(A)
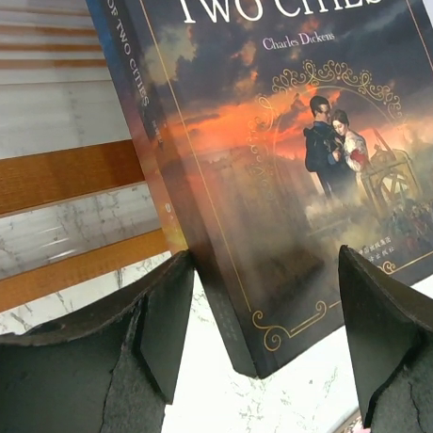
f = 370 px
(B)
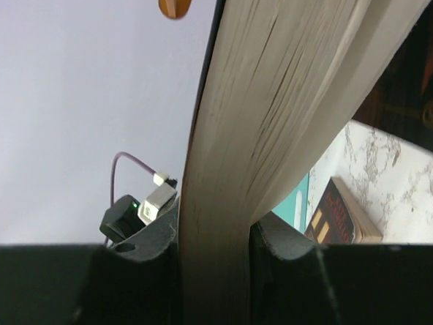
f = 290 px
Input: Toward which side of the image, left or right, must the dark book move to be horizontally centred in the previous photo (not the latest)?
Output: left
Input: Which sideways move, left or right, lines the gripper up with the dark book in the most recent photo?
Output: right
